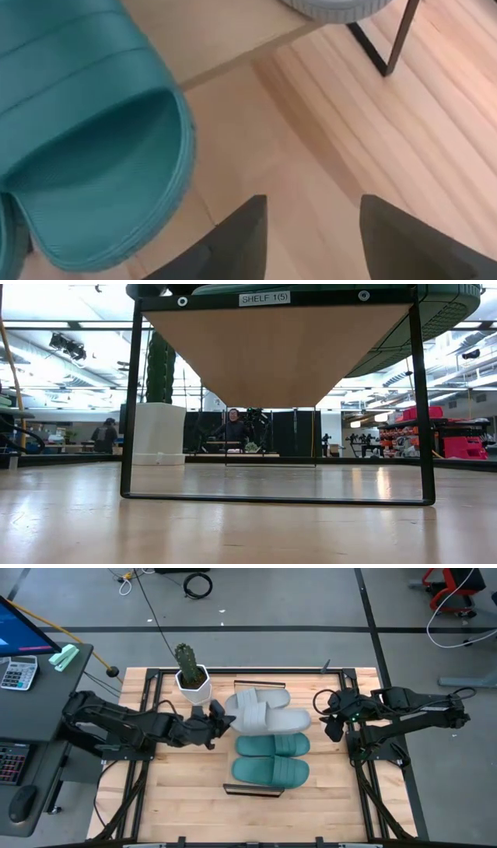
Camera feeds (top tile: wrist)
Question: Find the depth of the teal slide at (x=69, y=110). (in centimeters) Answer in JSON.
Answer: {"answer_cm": 17.5}

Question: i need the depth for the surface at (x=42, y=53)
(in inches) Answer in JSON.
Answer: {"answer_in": 7.1}

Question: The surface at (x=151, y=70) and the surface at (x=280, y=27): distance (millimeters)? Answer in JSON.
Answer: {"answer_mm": 94}

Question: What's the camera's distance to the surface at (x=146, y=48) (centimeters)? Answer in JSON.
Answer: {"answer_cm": 19.2}

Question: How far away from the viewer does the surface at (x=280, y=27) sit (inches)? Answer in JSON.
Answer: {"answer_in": 9.2}

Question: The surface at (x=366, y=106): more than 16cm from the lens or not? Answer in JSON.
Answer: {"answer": true}

